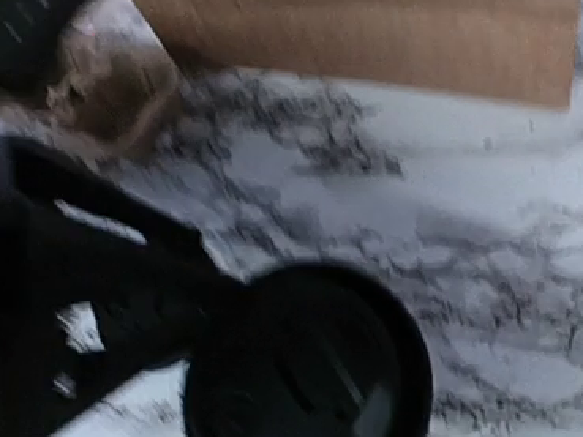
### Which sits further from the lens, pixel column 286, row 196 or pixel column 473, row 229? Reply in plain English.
Depth comparison of pixel column 473, row 229 and pixel column 286, row 196: the farther is pixel column 286, row 196.

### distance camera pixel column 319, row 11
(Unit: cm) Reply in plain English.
The estimated depth of pixel column 319, row 11 from the camera is 33.5 cm.

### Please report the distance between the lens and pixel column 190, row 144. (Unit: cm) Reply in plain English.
Pixel column 190, row 144 is at a depth of 39.5 cm.

